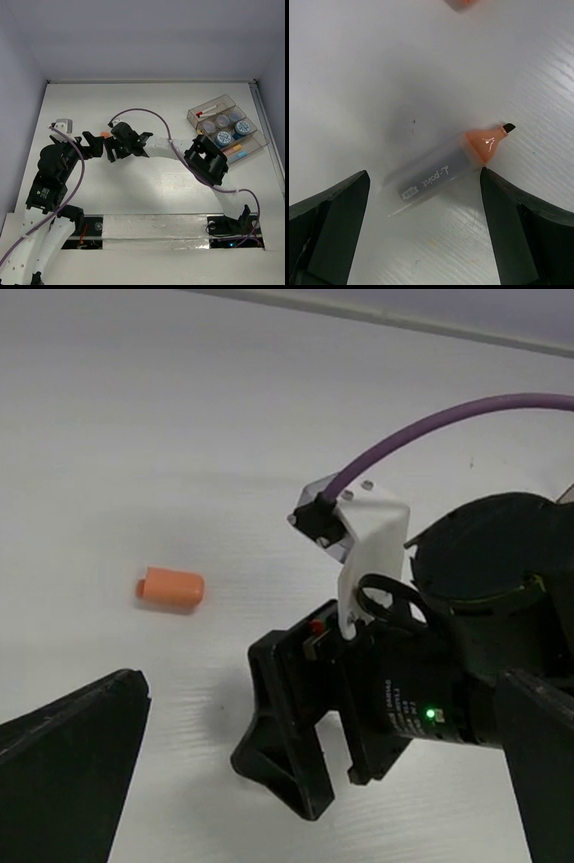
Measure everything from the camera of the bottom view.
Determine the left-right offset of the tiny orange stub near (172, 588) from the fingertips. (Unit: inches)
Measured sideways from the fingers, the position of the tiny orange stub near (172, 588) is 4.3 inches left.
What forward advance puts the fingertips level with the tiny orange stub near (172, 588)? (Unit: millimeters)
Only counting the approach direction, the tiny orange stub near (172, 588) is forward of the fingertip plane by 184 millimeters.
